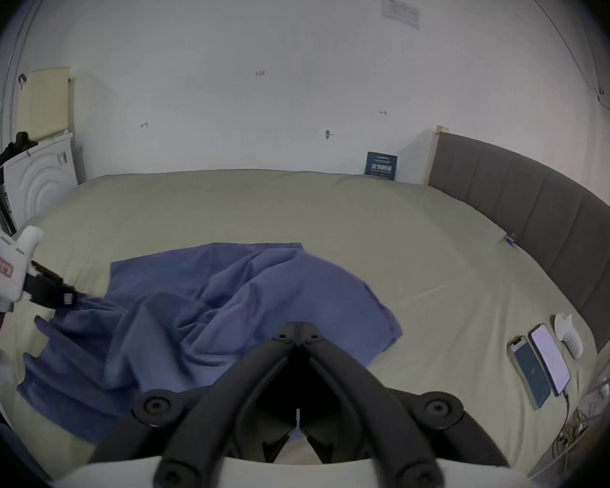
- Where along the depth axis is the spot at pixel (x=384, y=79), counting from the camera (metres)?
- 0.73 m
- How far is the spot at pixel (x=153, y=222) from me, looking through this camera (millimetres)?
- 409 mm
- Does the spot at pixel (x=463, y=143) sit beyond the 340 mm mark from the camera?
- Yes
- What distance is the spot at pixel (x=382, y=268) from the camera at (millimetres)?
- 347 mm
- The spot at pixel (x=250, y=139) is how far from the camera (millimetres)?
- 863 mm
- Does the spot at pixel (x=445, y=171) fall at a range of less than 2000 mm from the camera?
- Yes
